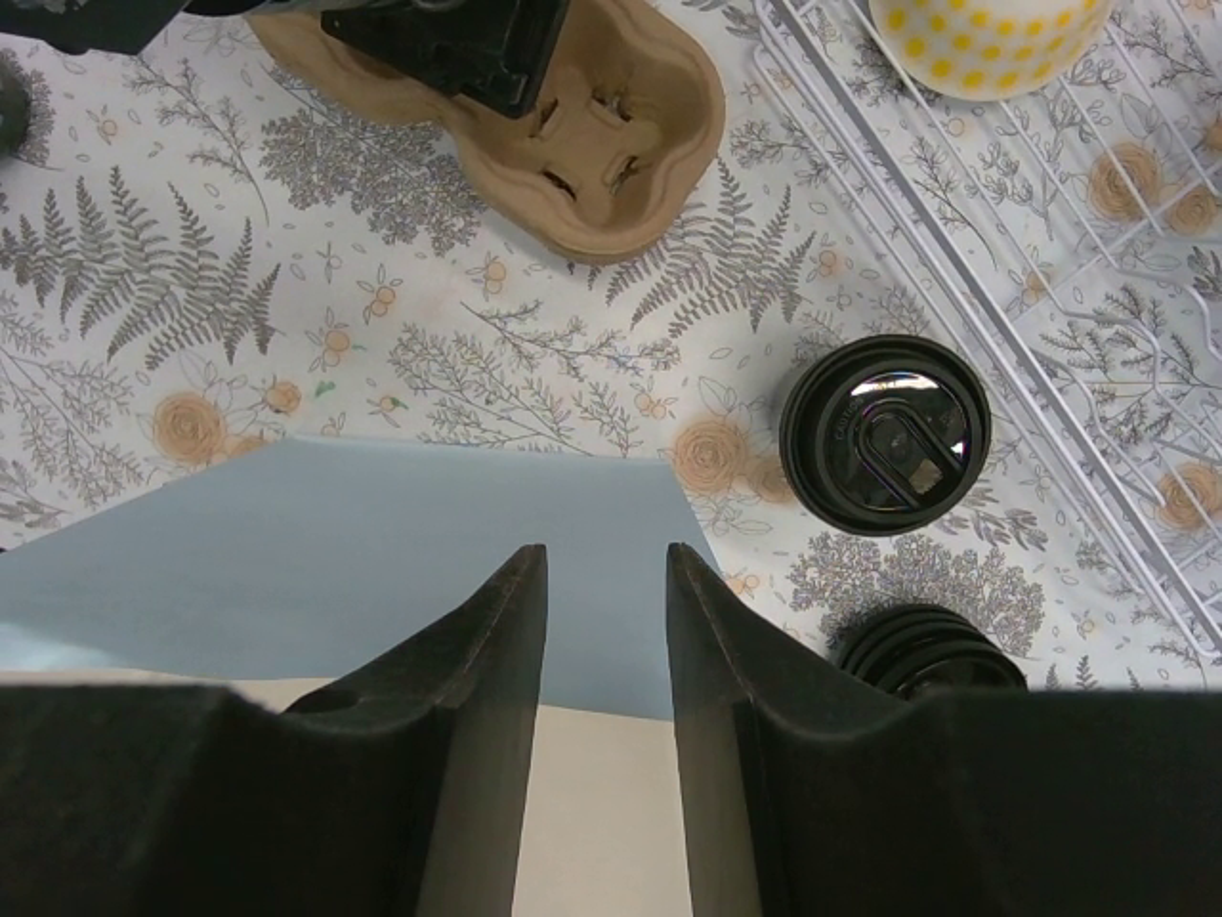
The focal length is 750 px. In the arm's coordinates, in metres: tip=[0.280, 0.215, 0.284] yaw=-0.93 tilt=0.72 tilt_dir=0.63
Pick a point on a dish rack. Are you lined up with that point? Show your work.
Dish rack: pixel (957, 230)
Going straight down, the gripper lands at: (609, 428)
Error right in the picture ≈ 0.187 m
Error up in the picture ≈ 0.107 m
Picture right, in the arm's axes = (cos(yaw), sin(yaw)) = (cos(-0.93), sin(-0.93)) = (0.598, -0.802)
Picture up, in the arm's axes = (-sin(yaw), cos(yaw)) = (0.802, 0.598)
Move = error right × picture right + error up × picture up = 0.187 × (0.598, -0.802) + 0.107 × (0.802, 0.598) = (0.198, -0.086) m
Goal = tip + move = (0.280, 0.215) + (0.198, -0.086) = (0.478, 0.129) m
Length of the move = √(0.198² + (-0.086)²) = 0.216 m
Lined up (within 0.02 m)? 0.216 ≥ 0.02, so no
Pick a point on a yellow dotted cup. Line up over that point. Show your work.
Yellow dotted cup: pixel (974, 48)
Going straight down, the gripper lands at: (609, 428)
Error right in the picture ≈ 0.168 m
Error up in the picture ≈ 0.180 m
Picture right, in the arm's axes = (cos(yaw), sin(yaw)) = (cos(-0.93), sin(-0.93)) = (0.598, -0.802)
Picture up, in the arm's axes = (-sin(yaw), cos(yaw)) = (0.802, 0.598)
Move = error right × picture right + error up × picture up = 0.168 × (0.598, -0.802) + 0.180 × (0.802, 0.598) = (0.245, -0.027) m
Goal = tip + move = (0.280, 0.215) + (0.245, -0.027) = (0.525, 0.188) m
Length of the move = √(0.245² + (-0.027)²) = 0.246 m
Lined up before moving (within 0.02 m)? 0.246 ≥ 0.02, so no
